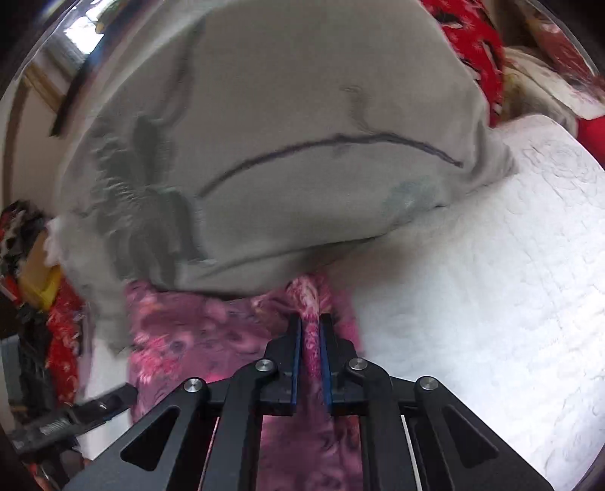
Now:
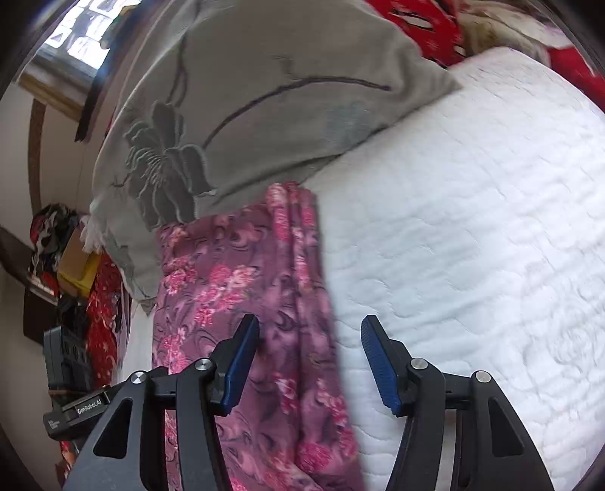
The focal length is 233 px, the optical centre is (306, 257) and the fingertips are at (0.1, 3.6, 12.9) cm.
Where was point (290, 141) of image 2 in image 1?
[333, 213]
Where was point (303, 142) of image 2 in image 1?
[350, 218]
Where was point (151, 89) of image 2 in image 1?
[136, 93]
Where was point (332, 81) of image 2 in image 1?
[409, 145]
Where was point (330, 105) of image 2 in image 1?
[397, 176]
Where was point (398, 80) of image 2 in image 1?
[472, 156]
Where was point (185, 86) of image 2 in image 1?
[186, 97]
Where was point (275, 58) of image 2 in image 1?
[345, 89]
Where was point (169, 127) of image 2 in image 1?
[154, 155]
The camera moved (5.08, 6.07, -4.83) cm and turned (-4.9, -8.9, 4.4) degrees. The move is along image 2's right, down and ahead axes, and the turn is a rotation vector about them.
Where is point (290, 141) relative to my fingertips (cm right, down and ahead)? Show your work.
In image 1: (333, 213)
Lens distortion: small
With the camera's turn undone = (333, 213) rotated by (4.9, 8.9, -4.4) degrees = (367, 187)
Parallax in x = 367 - 290 = 77 px
Pixels from centre = 367 - 306 = 61 px
Depth = (focal length * move right - pixels from centre * move ahead) / parallax = (233 * 5.08 - 61 * (-4.83)) / 77 = (1183.64 - (-294.63)) / 77 = 1478.27 / 77 = 19.2 cm
Right of the camera ≈ -1.4 cm
Down from the camera ≈ -10.5 cm
From the fingertips = (right, down, depth) - fingertips = (-1.4, -10.5, 19.2) - (0.1, 3.6, 12.9) = (-1.5, -14.1, 6.3) cm
If I closed now, would that point be between the fingertips? no
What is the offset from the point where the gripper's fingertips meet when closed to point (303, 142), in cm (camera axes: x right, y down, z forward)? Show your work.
In image 1: (350, 218)
Lens distortion: small
With the camera's turn undone = (350, 218) rotated by (4.9, 8.9, -4.4) degrees = (386, 190)
Parallax in x = 386 - 303 = 83 px
Pixels from centre = 386 - 306 = 80 px
Depth = (focal length * move right - pixels from centre * move ahead) / parallax = (233 * 5.08 - 80 * (-4.83)) / 83 = (1183.64 - (-386.4)) / 83 = 1570.04 / 83 = 18.9 cm
Right of the camera ≈ -0.2 cm
Down from the camera ≈ -10.2 cm
From the fingertips = (right, down, depth) - fingertips = (-0.2, -10.2, 18.9) - (0.1, 3.6, 12.9) = (-0.3, -13.8, 6.0) cm
If I closed now, would that point be between the fingertips? no
